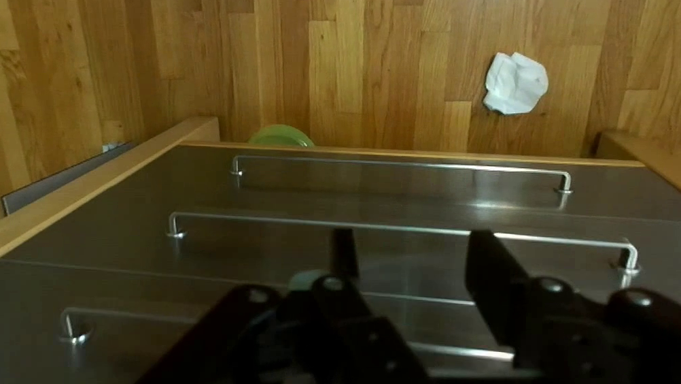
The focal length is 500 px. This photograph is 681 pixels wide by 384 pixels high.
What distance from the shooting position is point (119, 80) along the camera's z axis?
3.651 ft

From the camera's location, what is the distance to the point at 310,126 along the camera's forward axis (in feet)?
3.583

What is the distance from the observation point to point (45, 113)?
116.0 cm

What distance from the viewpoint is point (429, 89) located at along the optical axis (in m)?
1.039

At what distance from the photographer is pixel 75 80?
1.125m

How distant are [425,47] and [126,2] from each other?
0.635 metres

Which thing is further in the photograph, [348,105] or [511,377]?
[348,105]

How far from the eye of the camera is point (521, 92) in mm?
1003

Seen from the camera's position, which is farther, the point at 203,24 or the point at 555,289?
the point at 203,24

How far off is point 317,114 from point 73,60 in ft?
1.863

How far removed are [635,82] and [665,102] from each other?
71 mm

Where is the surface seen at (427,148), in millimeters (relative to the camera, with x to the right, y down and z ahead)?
(185, -91, 1077)

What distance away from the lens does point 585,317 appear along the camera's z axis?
11.7 centimetres

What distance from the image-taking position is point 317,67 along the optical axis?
1.051m

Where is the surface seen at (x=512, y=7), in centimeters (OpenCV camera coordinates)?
(32.4, -34.8, 97.4)

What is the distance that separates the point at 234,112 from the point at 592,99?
73.3 cm

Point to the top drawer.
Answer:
(2, 328)
